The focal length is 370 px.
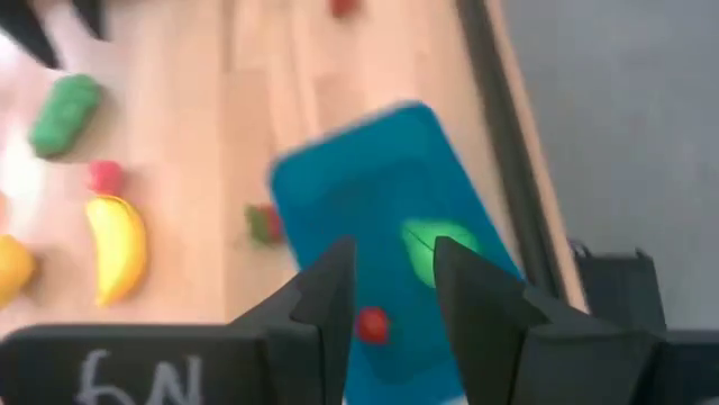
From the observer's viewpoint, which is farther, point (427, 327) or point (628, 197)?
point (628, 197)

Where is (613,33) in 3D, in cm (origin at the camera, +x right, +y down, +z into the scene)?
(83.8, -55.0, 118.7)

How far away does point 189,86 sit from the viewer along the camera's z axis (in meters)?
0.363

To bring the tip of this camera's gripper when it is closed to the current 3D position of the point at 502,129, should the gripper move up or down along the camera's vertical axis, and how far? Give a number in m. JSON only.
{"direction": "up", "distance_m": 0.077}

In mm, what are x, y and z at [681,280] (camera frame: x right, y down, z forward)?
(871, 215, 976)

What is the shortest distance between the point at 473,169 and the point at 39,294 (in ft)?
1.319

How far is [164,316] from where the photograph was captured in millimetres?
310

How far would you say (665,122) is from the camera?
1088mm

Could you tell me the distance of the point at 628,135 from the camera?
1090mm

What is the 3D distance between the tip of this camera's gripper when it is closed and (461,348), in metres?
0.031

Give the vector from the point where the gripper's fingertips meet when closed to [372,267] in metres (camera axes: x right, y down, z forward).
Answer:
(0.001, 0.035, 0.187)

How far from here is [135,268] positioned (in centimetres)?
30.0

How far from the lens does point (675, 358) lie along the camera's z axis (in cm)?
3.6

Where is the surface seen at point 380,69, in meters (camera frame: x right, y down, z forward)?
(0.020, -0.122, 0.339)

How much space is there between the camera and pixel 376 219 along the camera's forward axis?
30.4cm

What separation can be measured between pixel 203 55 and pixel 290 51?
0.092m

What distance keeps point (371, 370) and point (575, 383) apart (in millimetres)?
248

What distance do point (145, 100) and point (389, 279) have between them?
0.300 meters

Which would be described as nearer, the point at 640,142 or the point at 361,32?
the point at 361,32

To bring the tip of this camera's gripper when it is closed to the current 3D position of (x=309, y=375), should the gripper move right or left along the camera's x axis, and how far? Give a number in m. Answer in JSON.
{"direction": "left", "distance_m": 0.017}

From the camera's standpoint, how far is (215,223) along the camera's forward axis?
0.324 metres

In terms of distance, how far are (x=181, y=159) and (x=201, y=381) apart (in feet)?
1.145

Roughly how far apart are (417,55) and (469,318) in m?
0.303

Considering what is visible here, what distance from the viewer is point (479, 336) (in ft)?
0.253

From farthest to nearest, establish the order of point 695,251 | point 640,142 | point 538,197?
1. point 640,142
2. point 695,251
3. point 538,197

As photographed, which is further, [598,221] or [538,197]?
[598,221]

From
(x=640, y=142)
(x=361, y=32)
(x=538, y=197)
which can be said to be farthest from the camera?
(x=640, y=142)
